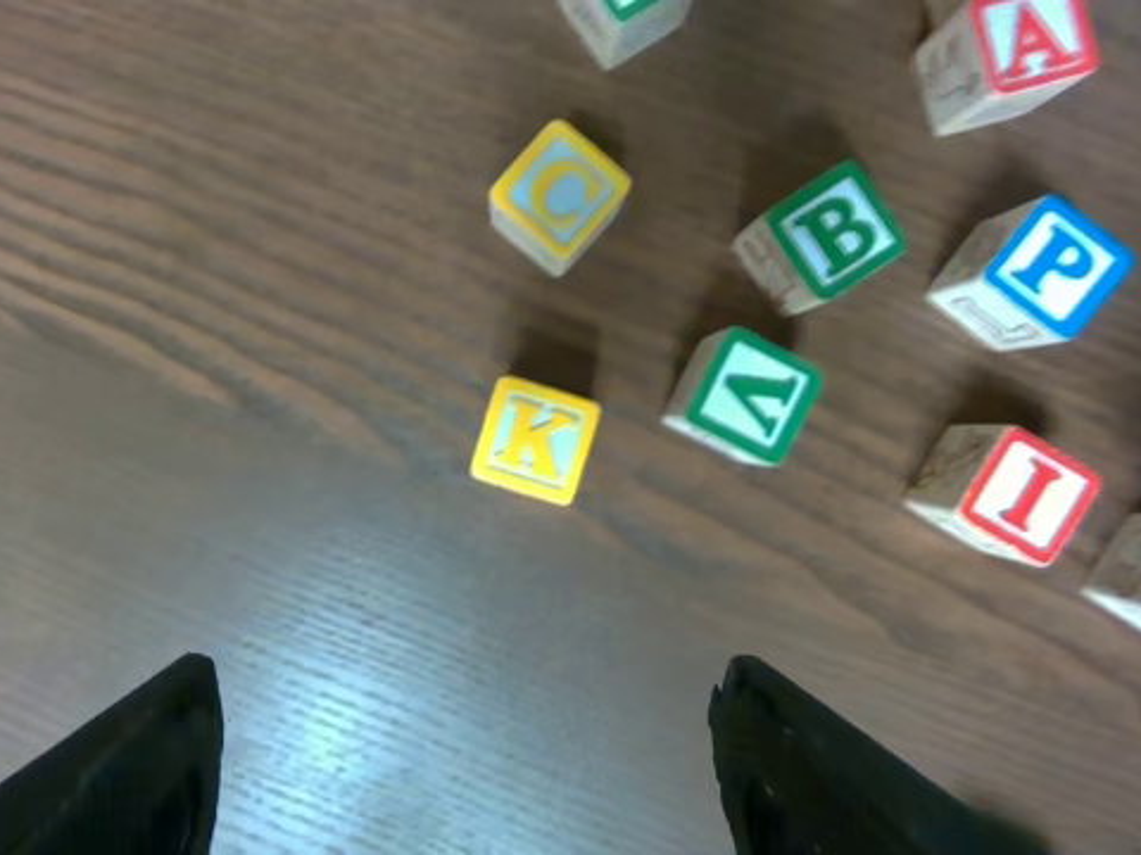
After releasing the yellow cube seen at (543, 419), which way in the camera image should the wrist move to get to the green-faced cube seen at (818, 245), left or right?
right

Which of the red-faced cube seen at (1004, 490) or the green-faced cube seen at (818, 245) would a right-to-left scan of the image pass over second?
the green-faced cube

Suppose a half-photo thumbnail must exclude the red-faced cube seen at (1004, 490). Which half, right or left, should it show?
left

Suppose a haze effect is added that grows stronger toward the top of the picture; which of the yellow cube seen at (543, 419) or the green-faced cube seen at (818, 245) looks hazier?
the green-faced cube

